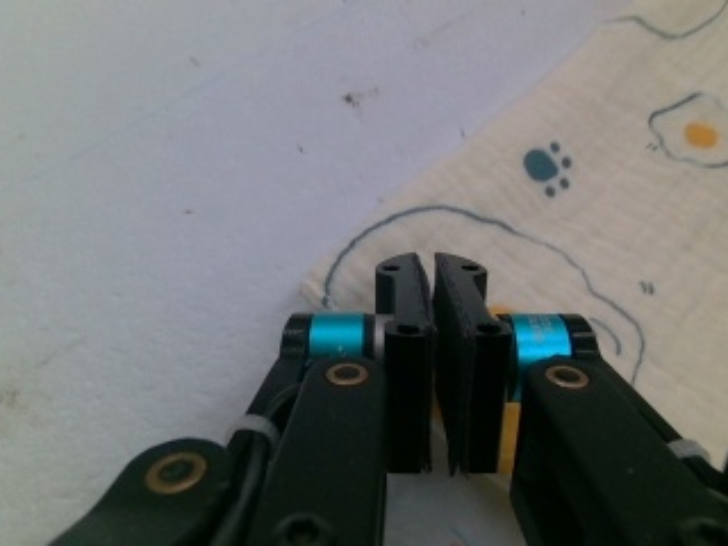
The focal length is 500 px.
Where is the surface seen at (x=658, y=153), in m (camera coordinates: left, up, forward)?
(-0.093, 0.038, 0.152)

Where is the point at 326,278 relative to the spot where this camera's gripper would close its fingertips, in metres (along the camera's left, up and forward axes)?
(0.022, 0.006, 0.010)

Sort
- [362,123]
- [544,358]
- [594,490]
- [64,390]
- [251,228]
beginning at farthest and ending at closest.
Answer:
[362,123] → [251,228] → [64,390] → [544,358] → [594,490]

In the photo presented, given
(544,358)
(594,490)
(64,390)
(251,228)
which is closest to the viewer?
(594,490)

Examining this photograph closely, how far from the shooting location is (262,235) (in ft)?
0.449

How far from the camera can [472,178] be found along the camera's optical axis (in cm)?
13.7

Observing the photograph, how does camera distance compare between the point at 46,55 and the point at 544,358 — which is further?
the point at 46,55

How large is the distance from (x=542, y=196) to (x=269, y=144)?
8.4 cm

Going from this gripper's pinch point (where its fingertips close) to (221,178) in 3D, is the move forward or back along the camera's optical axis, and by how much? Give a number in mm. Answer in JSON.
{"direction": "forward", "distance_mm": 34}

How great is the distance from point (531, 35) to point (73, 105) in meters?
0.164

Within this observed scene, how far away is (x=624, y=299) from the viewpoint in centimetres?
12.8

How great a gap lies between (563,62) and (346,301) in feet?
0.412

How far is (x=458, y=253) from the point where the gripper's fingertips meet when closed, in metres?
0.017

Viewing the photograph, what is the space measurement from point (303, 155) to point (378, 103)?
3.4cm

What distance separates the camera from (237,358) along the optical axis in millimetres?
119

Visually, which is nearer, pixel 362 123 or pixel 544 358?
pixel 544 358

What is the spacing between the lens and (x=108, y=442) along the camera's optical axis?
109 millimetres

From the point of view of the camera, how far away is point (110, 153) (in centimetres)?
15.1

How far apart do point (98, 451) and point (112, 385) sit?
0.015m

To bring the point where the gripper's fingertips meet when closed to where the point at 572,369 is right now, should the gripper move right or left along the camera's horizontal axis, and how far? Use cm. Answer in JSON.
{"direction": "right", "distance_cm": 1.7}

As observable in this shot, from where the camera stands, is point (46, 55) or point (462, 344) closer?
point (462, 344)

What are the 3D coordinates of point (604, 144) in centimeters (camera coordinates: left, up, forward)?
(-7.7, 4.1, 15.5)

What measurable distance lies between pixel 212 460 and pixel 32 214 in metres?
0.117

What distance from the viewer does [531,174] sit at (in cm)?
14.7

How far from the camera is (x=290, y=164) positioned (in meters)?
0.150

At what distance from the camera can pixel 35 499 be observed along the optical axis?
0.103m

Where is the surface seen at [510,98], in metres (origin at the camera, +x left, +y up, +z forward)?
(-0.050, 0.059, 0.167)
